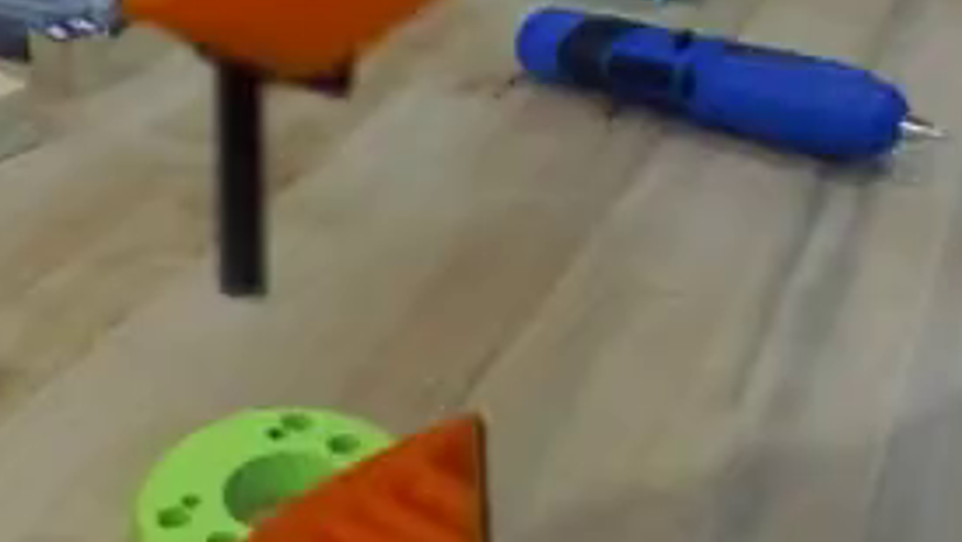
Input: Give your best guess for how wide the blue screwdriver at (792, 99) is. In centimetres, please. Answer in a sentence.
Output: The breadth of the blue screwdriver at (792, 99) is about 4.3 centimetres.
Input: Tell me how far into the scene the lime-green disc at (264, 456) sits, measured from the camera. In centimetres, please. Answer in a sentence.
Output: The distance from the camera to the lime-green disc at (264, 456) is 40.3 centimetres.
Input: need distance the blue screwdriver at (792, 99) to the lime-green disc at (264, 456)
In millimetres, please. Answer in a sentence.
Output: The distance separating the blue screwdriver at (792, 99) and the lime-green disc at (264, 456) is roughly 354 millimetres.
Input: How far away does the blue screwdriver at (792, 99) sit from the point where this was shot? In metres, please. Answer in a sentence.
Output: Seen from the camera, the blue screwdriver at (792, 99) lies at a depth of 0.626 metres.
